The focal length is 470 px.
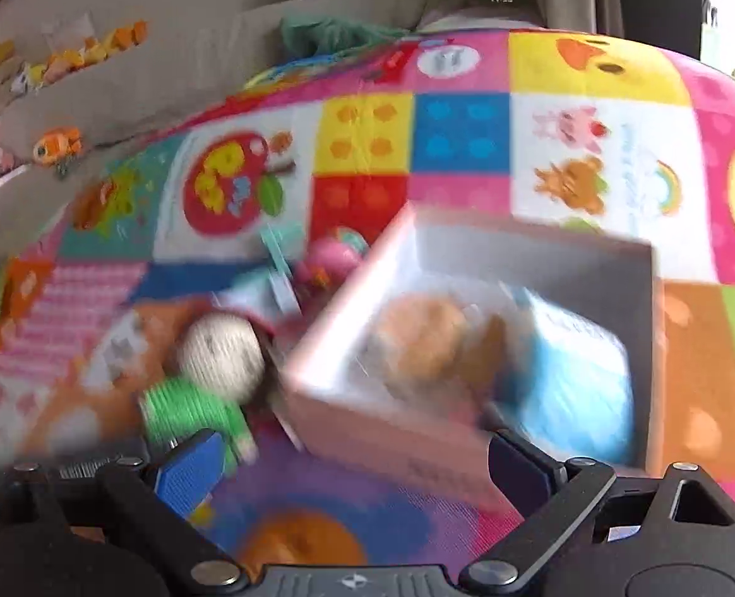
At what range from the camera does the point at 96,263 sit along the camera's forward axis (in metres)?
0.546

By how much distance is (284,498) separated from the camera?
0.268 meters

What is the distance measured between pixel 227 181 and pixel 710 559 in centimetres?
53.3

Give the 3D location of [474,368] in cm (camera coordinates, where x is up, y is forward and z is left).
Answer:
(-4.3, 28.9, -6.8)

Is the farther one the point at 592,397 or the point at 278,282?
the point at 278,282

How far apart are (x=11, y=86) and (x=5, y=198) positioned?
660mm

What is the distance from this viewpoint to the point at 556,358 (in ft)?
0.754

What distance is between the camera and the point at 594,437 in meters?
0.204

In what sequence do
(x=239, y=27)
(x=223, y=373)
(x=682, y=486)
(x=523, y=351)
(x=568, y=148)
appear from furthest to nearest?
(x=239, y=27)
(x=568, y=148)
(x=223, y=373)
(x=523, y=351)
(x=682, y=486)

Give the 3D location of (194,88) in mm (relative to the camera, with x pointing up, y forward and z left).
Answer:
(601, 1171, 481)

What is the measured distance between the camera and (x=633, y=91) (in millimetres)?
398

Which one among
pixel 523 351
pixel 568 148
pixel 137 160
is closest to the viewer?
pixel 523 351

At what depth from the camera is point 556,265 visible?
1.118 feet

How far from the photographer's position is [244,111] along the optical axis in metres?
0.545

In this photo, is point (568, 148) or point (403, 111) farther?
point (403, 111)

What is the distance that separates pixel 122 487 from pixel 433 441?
6.54 inches

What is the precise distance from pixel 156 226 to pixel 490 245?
39.1 centimetres

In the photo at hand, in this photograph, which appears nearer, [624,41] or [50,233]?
[624,41]

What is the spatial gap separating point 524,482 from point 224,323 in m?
0.236

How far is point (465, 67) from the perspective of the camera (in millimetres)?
466

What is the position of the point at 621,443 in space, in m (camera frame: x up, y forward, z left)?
(-0.071, 0.201, -0.127)

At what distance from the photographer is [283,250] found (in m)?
0.471

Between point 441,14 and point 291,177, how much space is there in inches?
25.89
